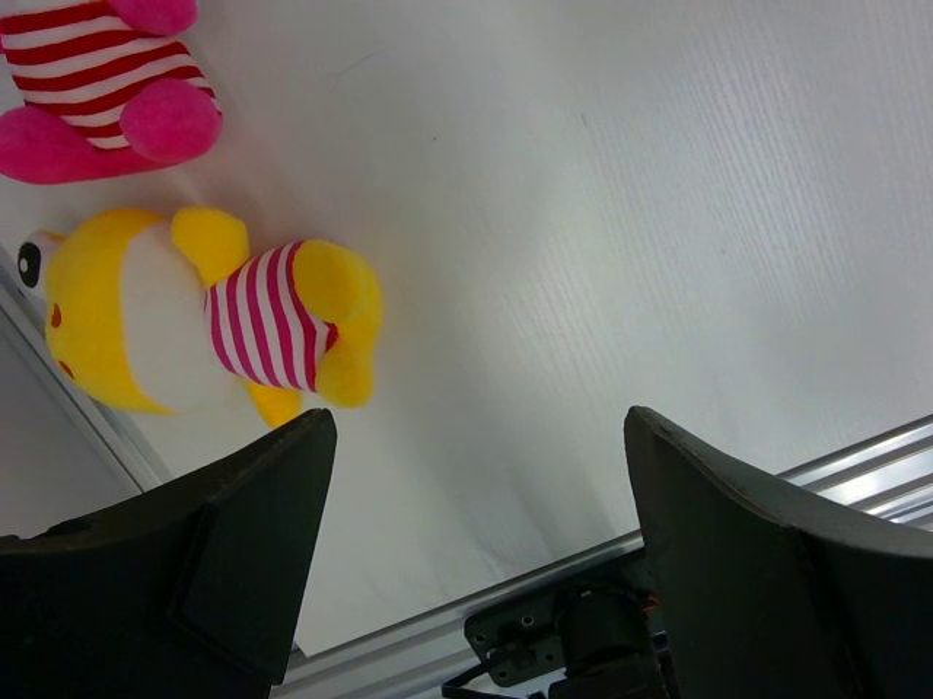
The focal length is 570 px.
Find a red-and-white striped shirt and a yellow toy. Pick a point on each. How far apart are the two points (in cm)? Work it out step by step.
Red-and-white striped shirt: pixel (267, 338), depth ≈ 29.7 cm
Yellow toy: pixel (166, 316), depth ≈ 28.7 cm
Gap across the image ≈ 4.9 cm
Depth gap = 29.7 - 28.7 = 1.0 cm
Total distance = sqrt(gap across the image^2 + depth gap^2) = sqrt(4.9^2 + 1.0^2) = 5.0 cm
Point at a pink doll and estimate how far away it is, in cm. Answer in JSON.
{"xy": [121, 102], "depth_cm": 26.9}
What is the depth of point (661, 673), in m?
0.318
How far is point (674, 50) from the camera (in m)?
0.312
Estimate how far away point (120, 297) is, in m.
0.273
